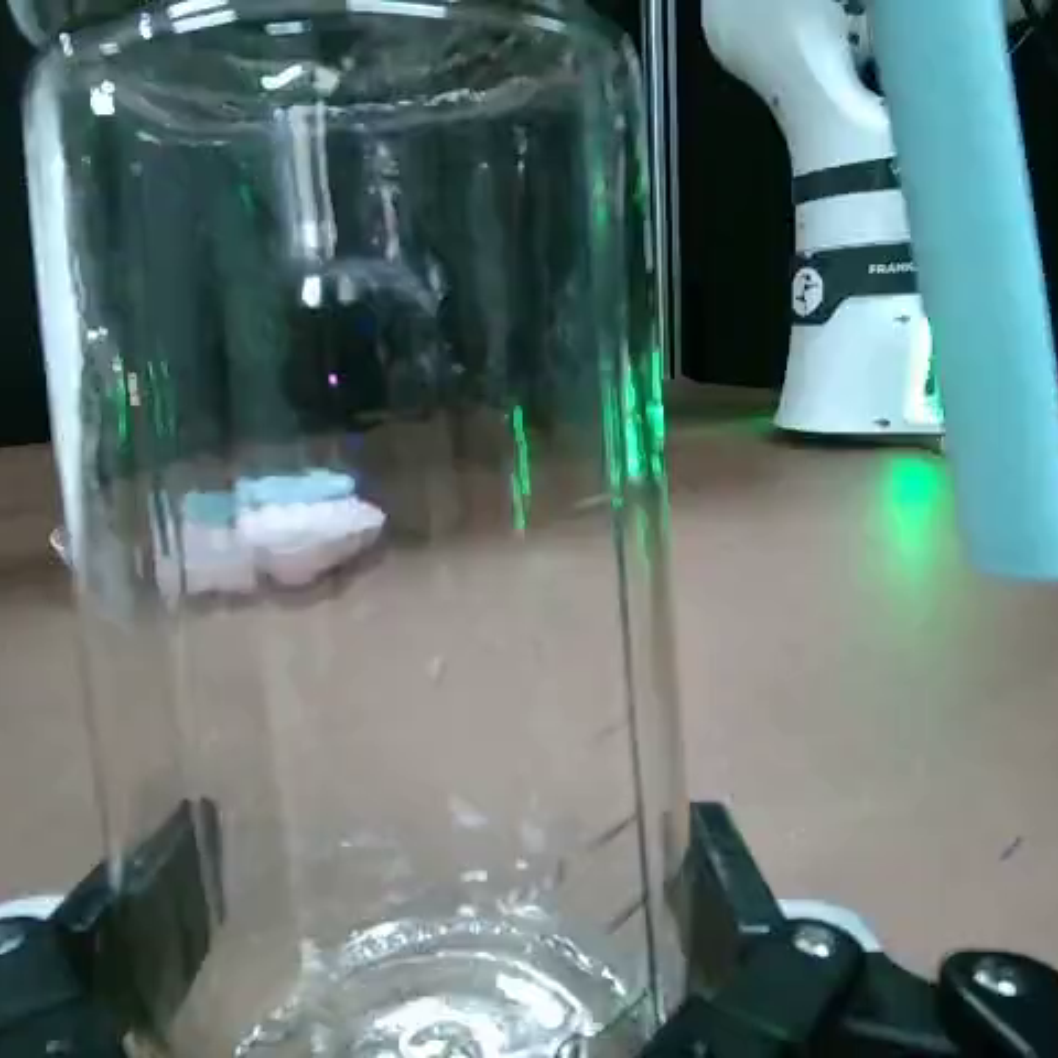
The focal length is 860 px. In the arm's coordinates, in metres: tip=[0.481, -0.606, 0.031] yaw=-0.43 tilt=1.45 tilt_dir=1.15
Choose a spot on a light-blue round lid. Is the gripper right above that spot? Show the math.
Light-blue round lid: at (964, 289)
Spot straight below the gripper: (463, 972)
Gap right in the picture ≈ 0.078 m
Gap up in the picture ≈ -0.022 m, ignoring height (the point only appears above the landing spot because of the viewpoint)
Picture right, in the arm's axes = (cos(yaw), sin(yaw)) = (cos(-0.43), sin(-0.43)) = (0.909, -0.417)
Picture up, in the arm's axes = (-sin(yaw), cos(yaw)) = (0.417, 0.909)
Move = gap right · picture right + gap up · picture up = 0.078 · (0.909, -0.417) + (-0.022) · (0.417, 0.909) = (0.062, -0.053) m
Target = tip + move = (0.481, -0.606) + (0.062, -0.053) = (0.543, -0.659) m
Length of the move = √(0.062² + (-0.053)²) = 0.082 m
Lined up (within 0.02 m)? 0.082 ≥ 0.02, so no
